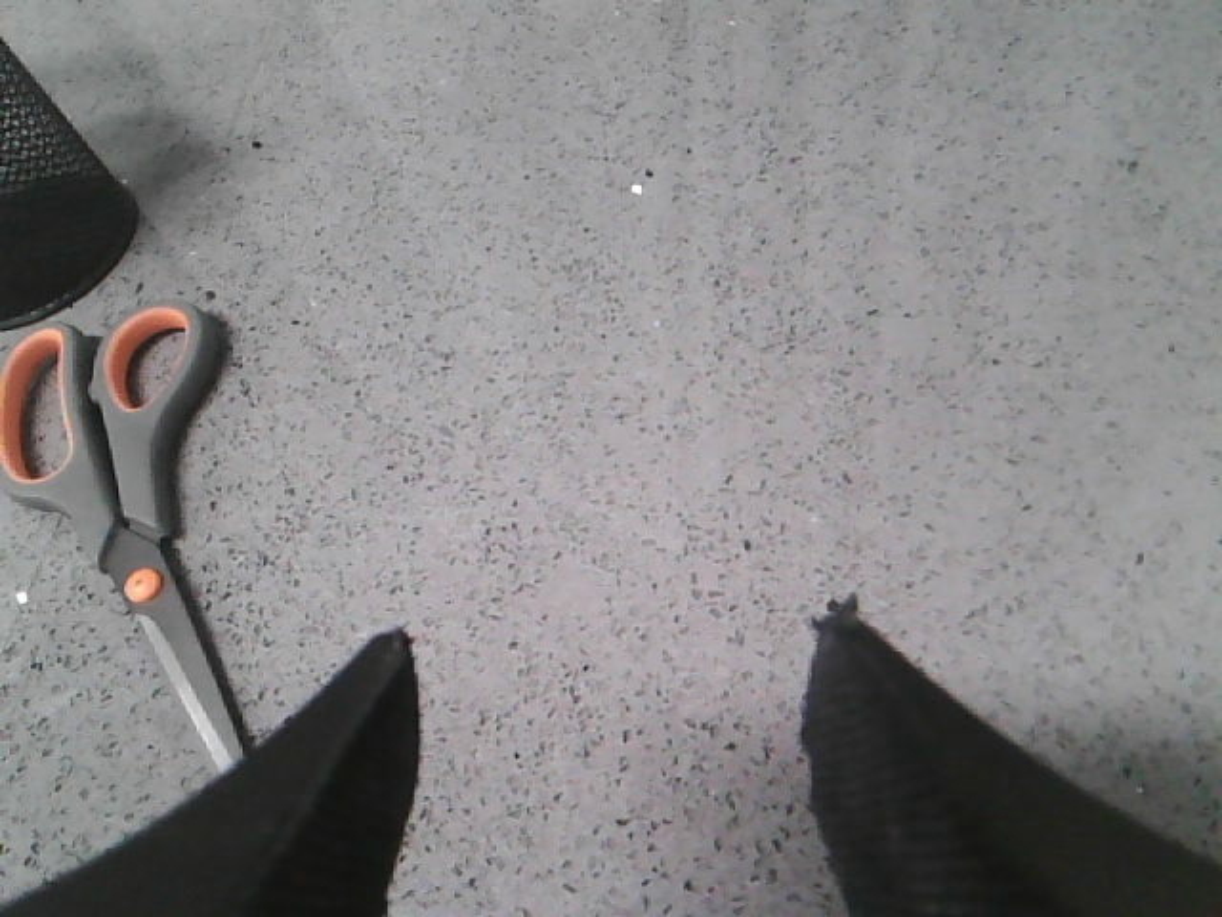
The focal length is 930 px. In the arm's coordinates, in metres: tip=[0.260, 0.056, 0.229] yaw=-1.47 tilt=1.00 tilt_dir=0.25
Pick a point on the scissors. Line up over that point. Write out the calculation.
Scissors: pixel (111, 486)
Where the gripper would land: (736, 870)
Error right in the image: about -0.179 m
Error up in the image: about 0.118 m
Image right, in the arm's axes = (cos(yaw), sin(yaw)) = (cos(-1.47), sin(-1.47)) = (0.101, -0.995)
Image up, in the arm's axes = (-sin(yaw), cos(yaw)) = (0.995, 0.101)
Move = error right * image right + error up * image up = -0.179 * (0.101, -0.995) + 0.118 * (0.995, 0.101) = (0.099, 0.190) m
New position = tip + move = (0.260, 0.056) + (0.099, 0.190) = (0.359, 0.246) m
Length of the move = sqrt(0.099^2 + 0.190^2) = 0.214 m
Already lined up (within 0.02 m)? 0.214 >= 0.02, so no
